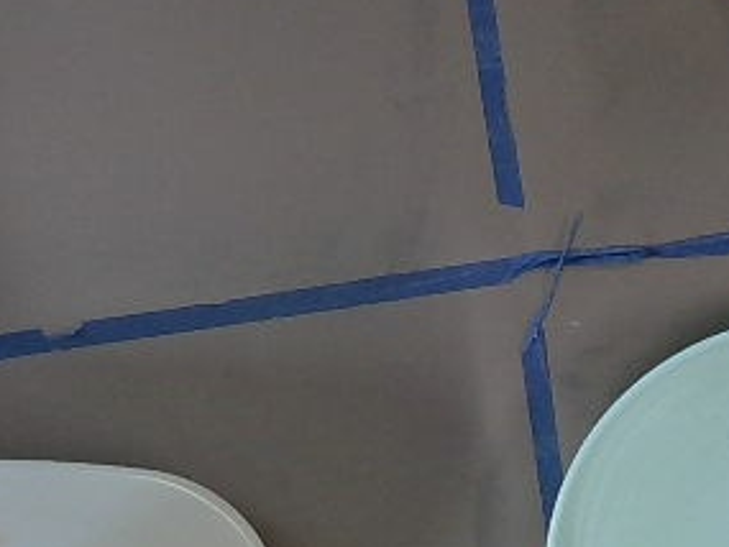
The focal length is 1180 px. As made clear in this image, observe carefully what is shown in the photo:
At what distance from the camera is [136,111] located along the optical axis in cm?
46.7

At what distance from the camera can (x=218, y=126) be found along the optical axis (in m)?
0.464

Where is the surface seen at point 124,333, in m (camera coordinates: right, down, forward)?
(-0.094, 0.024, 0.477)

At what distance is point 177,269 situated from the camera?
472mm

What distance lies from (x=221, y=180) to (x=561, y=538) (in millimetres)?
189

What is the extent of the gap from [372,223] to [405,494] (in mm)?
109

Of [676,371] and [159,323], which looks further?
[159,323]

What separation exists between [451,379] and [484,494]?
0.049 m

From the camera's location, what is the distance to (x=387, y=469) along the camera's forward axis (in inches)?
18.51

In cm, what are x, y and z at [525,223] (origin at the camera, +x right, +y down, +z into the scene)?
(6.2, -1.9, 45.3)

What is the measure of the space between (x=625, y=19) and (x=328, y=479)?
0.212 meters

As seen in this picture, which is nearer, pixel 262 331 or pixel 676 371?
pixel 676 371

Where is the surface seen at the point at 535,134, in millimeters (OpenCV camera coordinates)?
(65, -53, 448)

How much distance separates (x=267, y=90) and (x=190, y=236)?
6.3cm

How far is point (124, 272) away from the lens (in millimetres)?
475

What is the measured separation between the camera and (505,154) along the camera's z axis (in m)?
0.451

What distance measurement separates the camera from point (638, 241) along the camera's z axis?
448 mm

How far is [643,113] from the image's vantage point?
44.3 centimetres

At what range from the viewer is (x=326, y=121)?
45.8cm

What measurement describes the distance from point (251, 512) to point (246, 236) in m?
0.111
